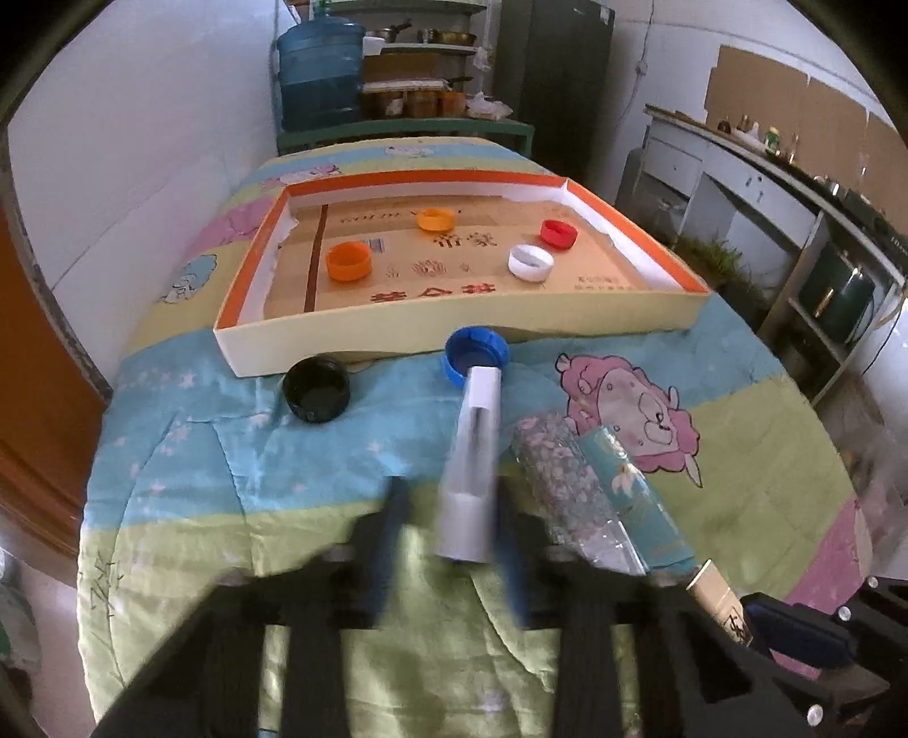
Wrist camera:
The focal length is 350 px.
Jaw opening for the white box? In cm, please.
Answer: 1.8
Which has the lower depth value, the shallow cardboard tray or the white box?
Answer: white box
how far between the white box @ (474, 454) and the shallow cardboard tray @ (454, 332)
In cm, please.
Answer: 6.6
